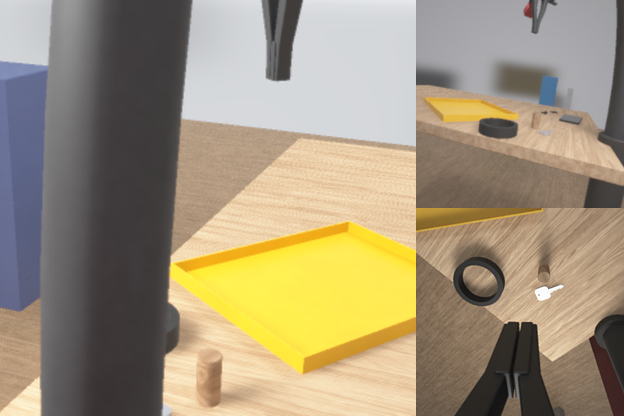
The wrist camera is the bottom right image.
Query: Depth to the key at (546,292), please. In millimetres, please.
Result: 373
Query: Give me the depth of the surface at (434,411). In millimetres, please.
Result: 2262
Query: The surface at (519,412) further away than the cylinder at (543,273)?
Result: yes
